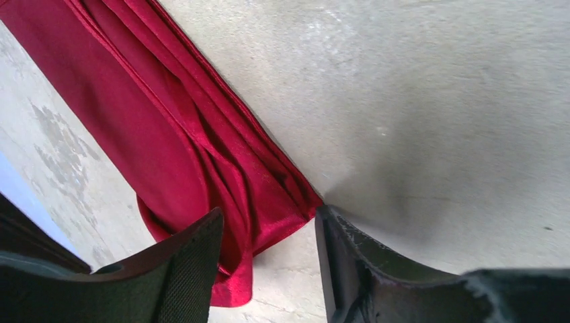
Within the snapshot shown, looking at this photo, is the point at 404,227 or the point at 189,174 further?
the point at 189,174

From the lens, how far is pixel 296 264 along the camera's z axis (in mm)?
185

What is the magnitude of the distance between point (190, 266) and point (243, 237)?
0.080 m

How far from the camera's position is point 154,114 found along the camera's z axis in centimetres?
17.7

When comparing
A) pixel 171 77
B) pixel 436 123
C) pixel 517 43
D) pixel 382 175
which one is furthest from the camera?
pixel 171 77

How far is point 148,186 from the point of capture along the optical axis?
0.212 metres

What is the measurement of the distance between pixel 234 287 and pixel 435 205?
5.31 inches

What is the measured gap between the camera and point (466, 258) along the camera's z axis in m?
0.122

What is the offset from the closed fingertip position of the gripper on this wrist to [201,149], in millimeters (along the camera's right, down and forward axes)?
(-42, -33, 18)

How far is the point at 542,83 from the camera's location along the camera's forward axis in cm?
8.5

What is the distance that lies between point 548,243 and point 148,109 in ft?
0.675

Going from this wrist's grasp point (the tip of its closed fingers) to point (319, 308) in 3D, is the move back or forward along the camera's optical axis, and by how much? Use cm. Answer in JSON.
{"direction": "forward", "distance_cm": 4.5}

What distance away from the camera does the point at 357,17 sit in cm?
10.3

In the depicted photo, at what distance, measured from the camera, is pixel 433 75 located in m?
0.099

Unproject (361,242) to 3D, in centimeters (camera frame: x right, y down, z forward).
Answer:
(2.5, 2.7, 10.0)

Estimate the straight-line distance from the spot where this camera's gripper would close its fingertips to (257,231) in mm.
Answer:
27

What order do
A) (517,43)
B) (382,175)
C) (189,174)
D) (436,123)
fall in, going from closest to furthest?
(517,43)
(436,123)
(382,175)
(189,174)

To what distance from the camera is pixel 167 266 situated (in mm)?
79

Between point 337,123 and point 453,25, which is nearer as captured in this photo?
point 453,25

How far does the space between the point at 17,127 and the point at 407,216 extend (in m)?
0.478

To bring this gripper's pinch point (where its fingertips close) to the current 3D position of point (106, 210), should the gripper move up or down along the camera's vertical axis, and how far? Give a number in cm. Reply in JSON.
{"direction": "down", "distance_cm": 2.9}

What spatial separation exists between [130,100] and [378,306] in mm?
186

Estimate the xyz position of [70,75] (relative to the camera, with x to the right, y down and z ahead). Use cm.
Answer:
(-15.7, -6.4, 20.5)

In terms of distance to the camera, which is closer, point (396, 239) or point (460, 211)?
point (460, 211)

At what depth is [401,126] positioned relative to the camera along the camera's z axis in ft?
0.367

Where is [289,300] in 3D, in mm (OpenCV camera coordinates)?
(0, 98, 208)

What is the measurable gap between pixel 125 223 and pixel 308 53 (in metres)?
0.293
